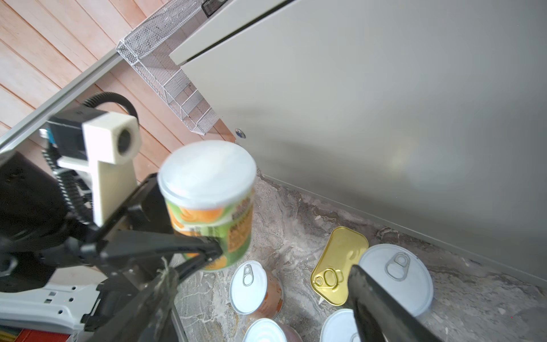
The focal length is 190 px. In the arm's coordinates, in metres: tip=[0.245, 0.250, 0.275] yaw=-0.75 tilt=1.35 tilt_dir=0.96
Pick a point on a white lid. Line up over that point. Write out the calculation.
White lid: at (207, 201)
Where the gripper would land: below the image
Error right in the image ≈ -0.031 m
Error up in the image ≈ 0.046 m
Image right, in the arm's axes = (cos(yaw), sin(yaw)) = (cos(-0.75), sin(-0.75)) = (0.732, -0.682)
Image up, in the arm's axes = (-sin(yaw), cos(yaw)) = (0.682, 0.732)
Move = error right × image right + error up × image up = -0.031 × (0.732, -0.682) + 0.046 × (0.682, 0.732) = (0.009, 0.055) m
New position = tip + move = (0.245, 0.250) + (0.009, 0.055) = (0.254, 0.305) m
Distance to move = √(0.009² + 0.055²) = 0.056 m
Lined up already (within 0.02 m)? 0.056 ≥ 0.02, so no
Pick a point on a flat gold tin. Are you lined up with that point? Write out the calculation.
Flat gold tin: at (340, 264)
Where the gripper would land: below the image
Error right in the image ≈ 0.008 m
Error up in the image ≈ 0.081 m
Image right, in the arm's axes = (cos(yaw), sin(yaw)) = (cos(-0.75), sin(-0.75)) = (0.732, -0.682)
Image up, in the arm's axes = (-sin(yaw), cos(yaw)) = (0.682, 0.732)
Move = error right × image right + error up × image up = 0.008 × (0.732, -0.682) + 0.081 × (0.682, 0.732) = (0.061, 0.054) m
New position = tip + move = (0.245, 0.250) + (0.061, 0.054) = (0.306, 0.304) m
Distance to move = √(0.061² + 0.054²) = 0.081 m
Lined up (within 0.02 m)? 0.081 ≥ 0.02, so no
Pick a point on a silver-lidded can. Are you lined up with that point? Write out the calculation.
Silver-lidded can: at (397, 275)
Where the gripper would land: below the image
Error right in the image ≈ 0.068 m
Error up in the image ≈ 0.051 m
Image right, in the arm's axes = (cos(yaw), sin(yaw)) = (cos(-0.75), sin(-0.75)) = (0.732, -0.682)
Image up, in the arm's axes = (-sin(yaw), cos(yaw)) = (0.682, 0.732)
Move = error right × image right + error up × image up = 0.068 × (0.732, -0.682) + 0.051 × (0.682, 0.732) = (0.085, -0.009) m
New position = tip + move = (0.245, 0.250) + (0.085, -0.009) = (0.330, 0.241) m
Distance to move = √(0.085² + (-0.009)²) = 0.085 m
Lined up (within 0.02 m)? 0.085 ≥ 0.02, so no
